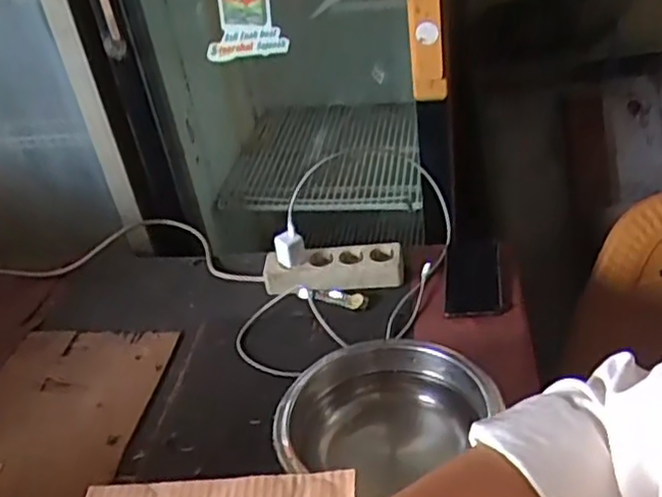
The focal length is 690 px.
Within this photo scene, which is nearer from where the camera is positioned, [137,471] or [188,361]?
[137,471]

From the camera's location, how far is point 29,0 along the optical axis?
1004 millimetres

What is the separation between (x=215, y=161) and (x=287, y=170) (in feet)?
0.48

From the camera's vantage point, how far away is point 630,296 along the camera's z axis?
3.578 ft

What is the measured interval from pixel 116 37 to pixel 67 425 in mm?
528

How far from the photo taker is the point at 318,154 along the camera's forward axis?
137.7 cm

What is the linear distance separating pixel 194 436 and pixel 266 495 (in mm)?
281

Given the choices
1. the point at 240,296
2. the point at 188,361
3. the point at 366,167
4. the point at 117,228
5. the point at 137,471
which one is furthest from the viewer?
the point at 366,167

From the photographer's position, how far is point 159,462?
2.561 feet

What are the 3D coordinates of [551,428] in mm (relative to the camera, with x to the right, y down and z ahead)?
(110, 90, 344)

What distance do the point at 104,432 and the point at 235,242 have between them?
0.56 meters

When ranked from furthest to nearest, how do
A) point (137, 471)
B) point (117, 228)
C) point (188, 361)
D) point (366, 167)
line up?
1. point (366, 167)
2. point (117, 228)
3. point (188, 361)
4. point (137, 471)

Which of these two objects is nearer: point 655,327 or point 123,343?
point 123,343

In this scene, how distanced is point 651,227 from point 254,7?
70.0 cm

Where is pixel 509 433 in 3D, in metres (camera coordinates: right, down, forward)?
(0.089, 0.093, 0.345)

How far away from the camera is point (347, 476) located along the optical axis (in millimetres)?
546

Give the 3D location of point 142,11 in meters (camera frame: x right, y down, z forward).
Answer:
(-0.278, -0.348, 1.036)

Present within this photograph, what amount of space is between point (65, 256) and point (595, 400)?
1.06 meters

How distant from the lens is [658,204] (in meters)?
1.11

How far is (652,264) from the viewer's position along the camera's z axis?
108.8 centimetres

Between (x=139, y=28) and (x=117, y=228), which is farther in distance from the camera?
(x=117, y=228)

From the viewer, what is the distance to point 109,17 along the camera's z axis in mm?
969

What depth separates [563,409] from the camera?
35.6 centimetres
